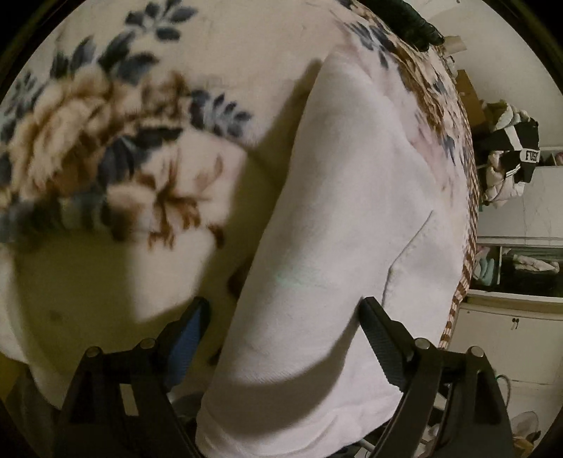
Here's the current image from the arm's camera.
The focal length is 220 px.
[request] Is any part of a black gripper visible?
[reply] Yes, it is.
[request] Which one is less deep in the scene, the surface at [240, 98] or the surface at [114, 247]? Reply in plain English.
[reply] Of the surface at [240, 98] and the surface at [114, 247], the shallower in depth is the surface at [114, 247].
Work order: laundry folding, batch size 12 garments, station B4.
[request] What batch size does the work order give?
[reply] The work order gives a batch size of 12 garments.
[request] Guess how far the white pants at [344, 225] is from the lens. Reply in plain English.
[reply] In camera coordinates, the white pants at [344, 225] has a depth of 0.099 metres.
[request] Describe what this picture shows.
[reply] A black gripper is over a pale, off-white garment lying on a floral blanket, with shelves and clothes in the background.
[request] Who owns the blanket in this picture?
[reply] The photo doesn't show who owns the blanket, so I can't tell.
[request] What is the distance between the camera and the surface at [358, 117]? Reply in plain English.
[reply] The surface at [358, 117] sits 0.098 metres from the camera.
